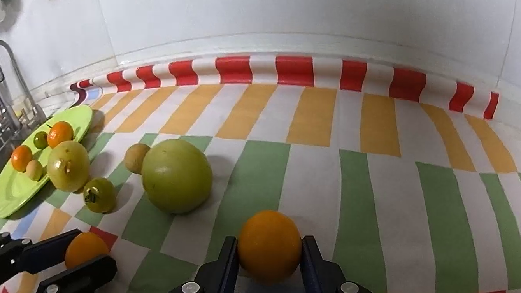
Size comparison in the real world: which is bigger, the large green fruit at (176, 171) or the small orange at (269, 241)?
large green fruit
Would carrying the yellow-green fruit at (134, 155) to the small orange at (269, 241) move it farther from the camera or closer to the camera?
closer
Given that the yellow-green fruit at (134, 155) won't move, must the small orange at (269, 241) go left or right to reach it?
left
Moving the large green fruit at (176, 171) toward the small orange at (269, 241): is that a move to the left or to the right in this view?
right
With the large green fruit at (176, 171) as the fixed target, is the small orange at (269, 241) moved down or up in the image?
up
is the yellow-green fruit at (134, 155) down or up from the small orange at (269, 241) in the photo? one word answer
up
